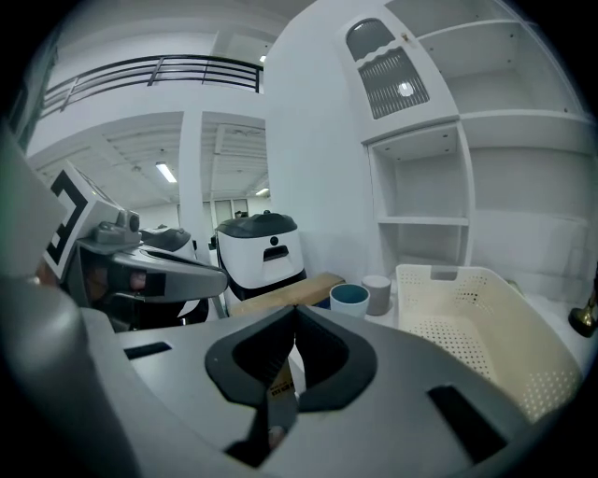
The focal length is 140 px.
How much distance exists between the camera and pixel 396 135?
0.304 m

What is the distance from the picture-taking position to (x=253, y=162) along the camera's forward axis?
3218 mm

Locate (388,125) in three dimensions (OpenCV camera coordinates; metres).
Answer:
(0.252, -0.319, 0.301)

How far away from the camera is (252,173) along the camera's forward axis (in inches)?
148.58

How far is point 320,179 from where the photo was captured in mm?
931

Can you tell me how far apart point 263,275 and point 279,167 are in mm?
1107

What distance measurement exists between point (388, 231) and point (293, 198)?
0.917 m

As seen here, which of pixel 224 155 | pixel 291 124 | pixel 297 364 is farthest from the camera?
pixel 224 155

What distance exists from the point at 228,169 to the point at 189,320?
3.804 metres

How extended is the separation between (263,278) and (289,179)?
0.914m

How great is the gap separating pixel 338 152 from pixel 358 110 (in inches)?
16.39

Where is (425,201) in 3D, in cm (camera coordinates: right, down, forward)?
(50.0, -14.3, 44.4)

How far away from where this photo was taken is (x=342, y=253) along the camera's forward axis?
0.885 m

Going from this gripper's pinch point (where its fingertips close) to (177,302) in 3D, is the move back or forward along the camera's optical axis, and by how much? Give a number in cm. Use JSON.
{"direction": "back", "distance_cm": 1.8}

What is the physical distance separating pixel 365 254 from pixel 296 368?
0.657m

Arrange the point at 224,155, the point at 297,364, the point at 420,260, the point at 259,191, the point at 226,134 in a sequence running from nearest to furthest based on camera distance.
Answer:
the point at 297,364 → the point at 420,260 → the point at 226,134 → the point at 224,155 → the point at 259,191

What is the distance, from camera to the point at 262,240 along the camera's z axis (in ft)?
2.528

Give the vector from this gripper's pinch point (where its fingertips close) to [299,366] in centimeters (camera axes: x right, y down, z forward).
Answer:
(0.6, 20.0, 11.3)

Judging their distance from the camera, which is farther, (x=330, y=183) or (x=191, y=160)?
(x=191, y=160)

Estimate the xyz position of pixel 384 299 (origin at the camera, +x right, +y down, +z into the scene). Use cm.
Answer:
(22.3, 16.4, 32.3)

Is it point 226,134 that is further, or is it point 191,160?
point 226,134

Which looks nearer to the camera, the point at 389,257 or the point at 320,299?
the point at 389,257

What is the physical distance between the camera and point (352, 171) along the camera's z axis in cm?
71.7

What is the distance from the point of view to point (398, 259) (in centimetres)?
57.1

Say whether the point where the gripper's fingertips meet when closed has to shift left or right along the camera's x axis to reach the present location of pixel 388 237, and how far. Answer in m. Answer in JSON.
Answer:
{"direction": "right", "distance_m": 0.337}

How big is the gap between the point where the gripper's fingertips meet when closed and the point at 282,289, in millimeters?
634

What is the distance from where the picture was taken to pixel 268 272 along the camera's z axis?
0.790m
